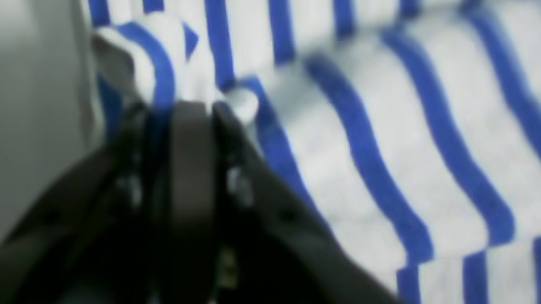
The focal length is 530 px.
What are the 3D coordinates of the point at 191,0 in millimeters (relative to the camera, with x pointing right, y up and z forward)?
(-23, 43, 150)

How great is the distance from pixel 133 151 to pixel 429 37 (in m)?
0.097

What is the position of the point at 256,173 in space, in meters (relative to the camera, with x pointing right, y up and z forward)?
(-0.003, -0.004, 0.095)

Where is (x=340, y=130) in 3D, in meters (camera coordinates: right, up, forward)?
(0.018, 0.006, 0.151)

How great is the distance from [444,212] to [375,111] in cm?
3.6

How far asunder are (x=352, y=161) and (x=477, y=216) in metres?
0.039

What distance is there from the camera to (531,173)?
0.161 metres

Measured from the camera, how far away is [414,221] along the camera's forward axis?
0.160 meters

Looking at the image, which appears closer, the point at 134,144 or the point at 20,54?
the point at 134,144

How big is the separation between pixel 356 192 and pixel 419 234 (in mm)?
22

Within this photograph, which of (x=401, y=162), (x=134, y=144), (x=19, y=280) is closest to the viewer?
(x=19, y=280)

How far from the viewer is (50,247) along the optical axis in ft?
0.236

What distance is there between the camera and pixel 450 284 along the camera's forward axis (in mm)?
165

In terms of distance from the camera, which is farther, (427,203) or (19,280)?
(427,203)

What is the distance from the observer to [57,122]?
0.160m

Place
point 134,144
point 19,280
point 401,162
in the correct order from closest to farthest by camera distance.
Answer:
point 19,280
point 134,144
point 401,162

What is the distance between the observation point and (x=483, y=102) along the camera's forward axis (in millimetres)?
160

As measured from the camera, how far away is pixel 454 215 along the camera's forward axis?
161 millimetres

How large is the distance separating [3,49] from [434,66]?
0.130 meters

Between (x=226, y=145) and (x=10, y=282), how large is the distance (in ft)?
0.159

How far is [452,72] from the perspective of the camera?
157 millimetres

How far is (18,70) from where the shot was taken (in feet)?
0.522
